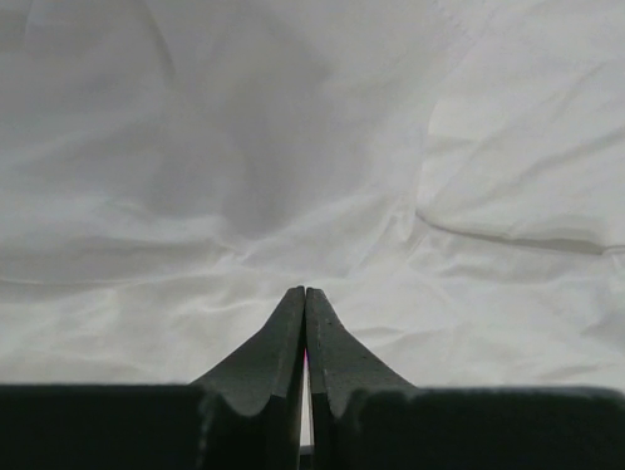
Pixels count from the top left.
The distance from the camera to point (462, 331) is 24.2cm.
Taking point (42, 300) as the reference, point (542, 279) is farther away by 6.5cm.
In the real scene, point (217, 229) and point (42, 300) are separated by 6.6cm, point to point.
